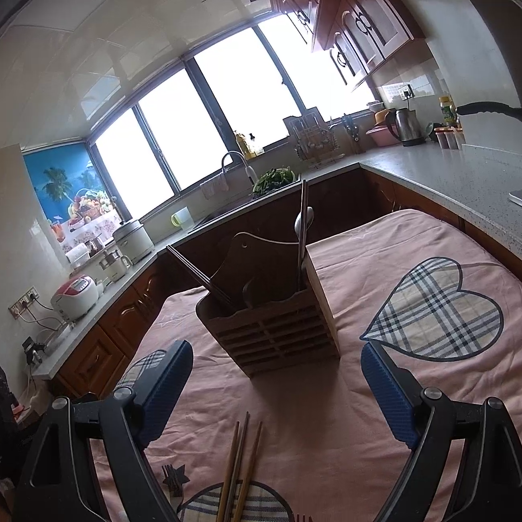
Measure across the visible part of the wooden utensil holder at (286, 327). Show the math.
Actual span ≈ 18.7 cm
Opposite edges: (247, 234), (276, 368)
Apparent span = √((276 − 247)² + (368 − 234)²) = 137 px
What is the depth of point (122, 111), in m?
1.67
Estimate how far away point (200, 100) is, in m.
1.70
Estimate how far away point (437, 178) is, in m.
0.54
